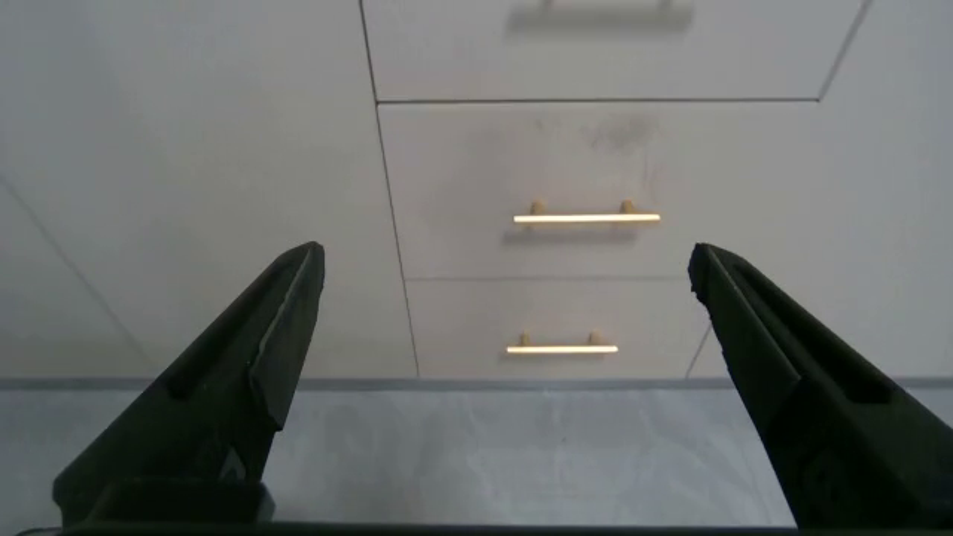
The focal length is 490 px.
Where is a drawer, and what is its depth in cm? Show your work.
Location: (457, 49)
Endpoints: (371, 50), (839, 50)
Size in the image = 839 - 371 = 468 px
Physical size: about 38.0 cm
Depth = focal length * physical size / size in the image = 490 * 38.0 / 468 = 39.8 cm
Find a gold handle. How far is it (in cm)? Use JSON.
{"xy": [627, 216], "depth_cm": 51.0}
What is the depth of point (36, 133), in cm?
44.9
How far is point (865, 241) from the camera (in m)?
0.555
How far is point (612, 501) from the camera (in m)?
0.691
